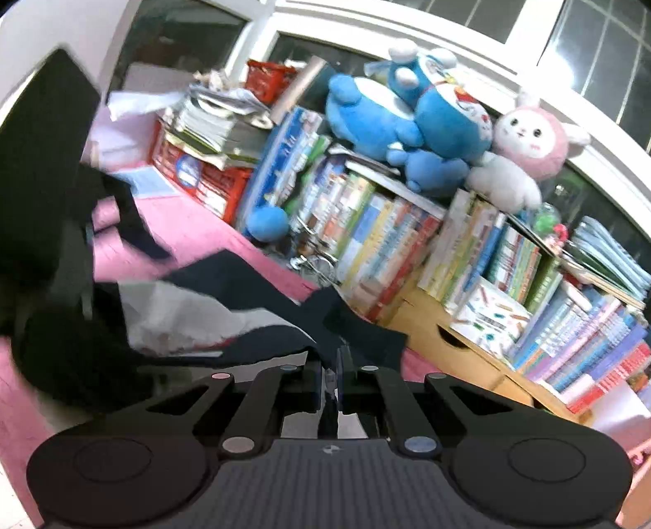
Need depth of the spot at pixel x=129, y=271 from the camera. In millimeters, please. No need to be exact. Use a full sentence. The spot at pixel x=129, y=271 is at a depth of 355 millimetres.
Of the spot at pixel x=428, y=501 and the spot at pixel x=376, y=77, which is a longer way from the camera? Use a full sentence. Of the two, the spot at pixel x=428, y=501 and the spot at pixel x=376, y=77, the farther is the spot at pixel x=376, y=77.
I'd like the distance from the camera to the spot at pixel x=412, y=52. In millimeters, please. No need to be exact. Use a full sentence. From the look of it, the spot at pixel x=412, y=52 is 423 millimetres from the camera.
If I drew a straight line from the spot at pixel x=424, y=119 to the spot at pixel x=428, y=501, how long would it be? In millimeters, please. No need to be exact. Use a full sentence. A string stretched from the spot at pixel x=424, y=119 to the spot at pixel x=428, y=501 would measure 509 millimetres.
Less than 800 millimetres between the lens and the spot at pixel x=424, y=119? yes
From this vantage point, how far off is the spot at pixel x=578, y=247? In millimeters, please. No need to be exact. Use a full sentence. The estimated depth of the spot at pixel x=578, y=247 from the camera is 411 millimetres.
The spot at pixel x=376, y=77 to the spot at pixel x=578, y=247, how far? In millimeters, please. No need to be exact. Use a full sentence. The real-world distance between the spot at pixel x=376, y=77 and the spot at pixel x=578, y=247 is approximately 466 millimetres.
